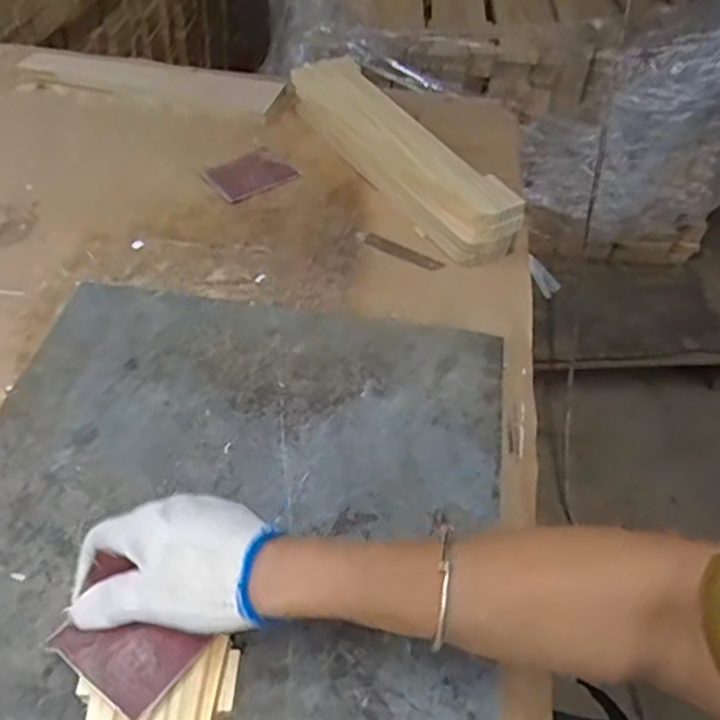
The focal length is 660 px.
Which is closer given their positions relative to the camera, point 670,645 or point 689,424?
point 670,645

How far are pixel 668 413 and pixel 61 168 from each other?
1.17m

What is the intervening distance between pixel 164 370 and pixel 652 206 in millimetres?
1113

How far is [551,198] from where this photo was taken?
135.3cm

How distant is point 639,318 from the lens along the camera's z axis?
1455mm

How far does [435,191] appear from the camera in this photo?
65.1 cm

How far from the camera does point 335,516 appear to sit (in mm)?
466

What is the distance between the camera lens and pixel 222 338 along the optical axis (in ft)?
1.88

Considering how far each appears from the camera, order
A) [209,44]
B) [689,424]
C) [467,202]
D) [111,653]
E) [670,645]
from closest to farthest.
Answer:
1. [670,645]
2. [111,653]
3. [467,202]
4. [689,424]
5. [209,44]

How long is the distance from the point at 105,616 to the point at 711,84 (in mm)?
1146

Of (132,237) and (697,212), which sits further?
(697,212)

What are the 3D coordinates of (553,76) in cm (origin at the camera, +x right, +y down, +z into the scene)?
(38.3, -56.0, 129.8)

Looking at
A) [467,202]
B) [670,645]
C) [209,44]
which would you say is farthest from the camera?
[209,44]

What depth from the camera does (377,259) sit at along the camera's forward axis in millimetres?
661

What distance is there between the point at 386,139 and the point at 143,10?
109.0cm

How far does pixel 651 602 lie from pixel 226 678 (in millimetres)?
236

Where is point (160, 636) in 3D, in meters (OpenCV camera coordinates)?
(-0.111, 0.155, 0.367)

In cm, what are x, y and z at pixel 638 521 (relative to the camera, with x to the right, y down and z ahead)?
(55.5, 32.2, 130.8)

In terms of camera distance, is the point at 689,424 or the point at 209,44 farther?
the point at 209,44

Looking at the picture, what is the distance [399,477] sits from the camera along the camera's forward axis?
1.610 ft

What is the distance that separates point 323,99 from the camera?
744 millimetres

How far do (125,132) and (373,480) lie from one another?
1.770 ft

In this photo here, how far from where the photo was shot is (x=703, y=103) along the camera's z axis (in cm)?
112.7
